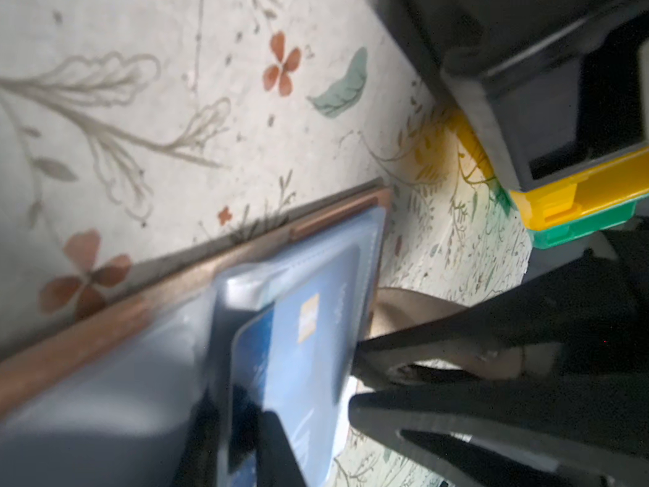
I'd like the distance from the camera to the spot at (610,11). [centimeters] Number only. 8.6
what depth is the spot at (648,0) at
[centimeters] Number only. 8.5
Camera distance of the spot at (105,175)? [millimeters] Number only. 56
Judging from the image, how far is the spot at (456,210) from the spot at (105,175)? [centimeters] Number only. 21.8
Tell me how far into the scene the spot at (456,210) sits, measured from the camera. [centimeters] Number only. 24.9
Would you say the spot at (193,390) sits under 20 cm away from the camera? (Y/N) Y
